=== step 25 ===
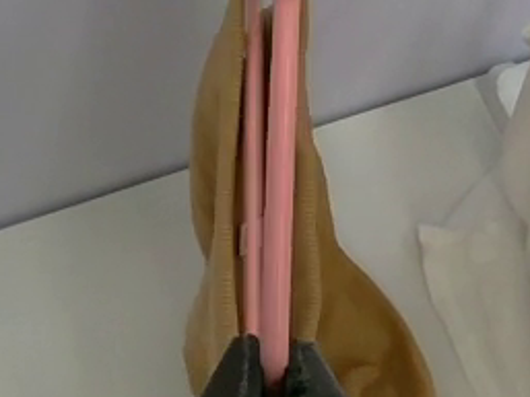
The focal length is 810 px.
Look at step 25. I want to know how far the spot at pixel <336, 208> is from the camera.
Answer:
576 mm
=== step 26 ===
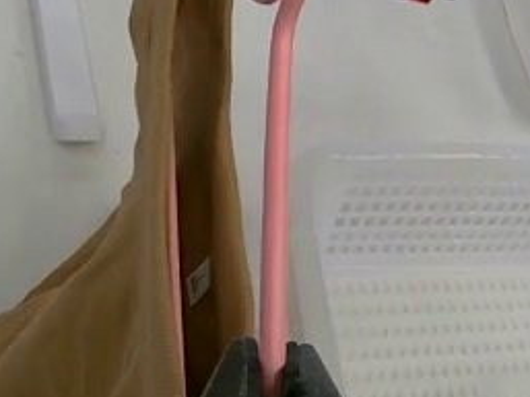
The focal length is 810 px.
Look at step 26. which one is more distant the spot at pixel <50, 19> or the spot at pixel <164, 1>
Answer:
the spot at pixel <50, 19>
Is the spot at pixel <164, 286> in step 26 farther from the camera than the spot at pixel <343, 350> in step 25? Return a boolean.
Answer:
false
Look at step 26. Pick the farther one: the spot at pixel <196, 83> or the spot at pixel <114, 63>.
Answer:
the spot at pixel <114, 63>
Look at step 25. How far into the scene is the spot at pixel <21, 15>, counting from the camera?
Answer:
386 mm
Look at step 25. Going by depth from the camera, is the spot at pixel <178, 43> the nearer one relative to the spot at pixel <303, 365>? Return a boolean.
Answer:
false
